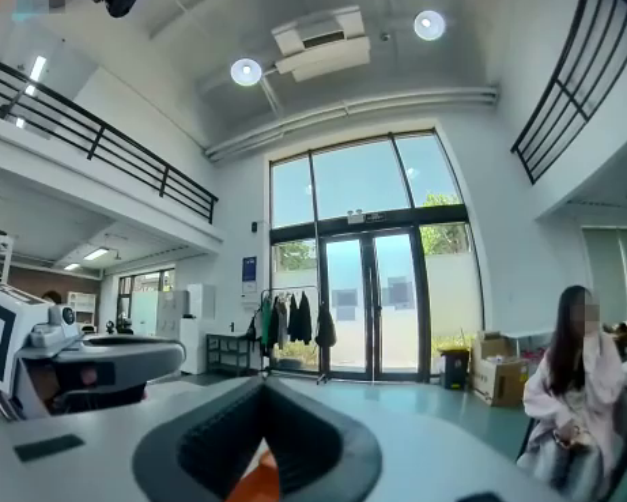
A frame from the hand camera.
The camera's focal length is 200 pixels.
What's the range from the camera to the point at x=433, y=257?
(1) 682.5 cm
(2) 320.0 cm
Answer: (2)
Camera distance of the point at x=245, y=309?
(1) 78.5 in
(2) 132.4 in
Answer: (2)
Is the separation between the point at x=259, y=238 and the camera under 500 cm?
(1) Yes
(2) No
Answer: (1)
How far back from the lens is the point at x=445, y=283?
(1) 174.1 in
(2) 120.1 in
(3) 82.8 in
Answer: (2)
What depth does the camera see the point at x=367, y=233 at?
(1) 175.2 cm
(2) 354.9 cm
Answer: (2)
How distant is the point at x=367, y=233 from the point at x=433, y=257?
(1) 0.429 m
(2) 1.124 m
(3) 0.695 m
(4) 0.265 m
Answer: (2)
